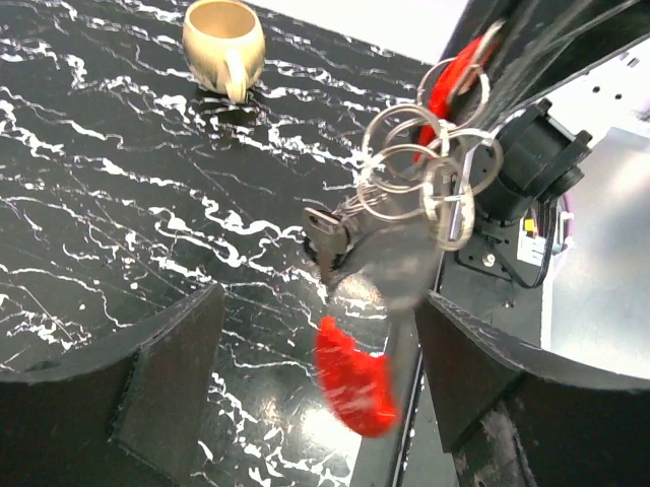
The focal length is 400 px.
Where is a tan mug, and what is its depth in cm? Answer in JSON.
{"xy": [224, 46], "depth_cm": 45.6}
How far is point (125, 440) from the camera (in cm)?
7.6
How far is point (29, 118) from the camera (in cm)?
47.1
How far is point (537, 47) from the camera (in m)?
0.09
